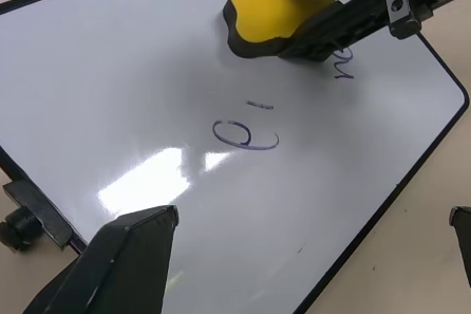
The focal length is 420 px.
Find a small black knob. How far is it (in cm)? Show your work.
Position in the image: (20, 229)
Edge pixels: (5, 244), (34, 215)
Apparent size = √((34 - 5)² + (244 - 215)²) = 41 px
Physical size ≈ 1.5 cm
Depth = focal length × physical size / apparent size = 420 × 1.5 / 41 = 15.4 cm
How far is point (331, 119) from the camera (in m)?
0.250
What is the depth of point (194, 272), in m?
0.183
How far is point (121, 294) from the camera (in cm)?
6.9
